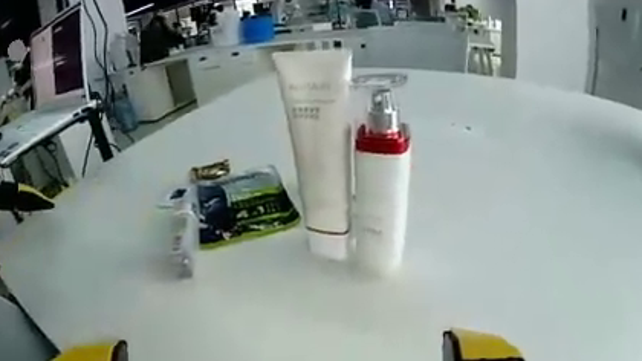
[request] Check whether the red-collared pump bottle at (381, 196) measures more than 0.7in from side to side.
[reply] Yes
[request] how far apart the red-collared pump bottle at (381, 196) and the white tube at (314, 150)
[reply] Roughly 2.5in
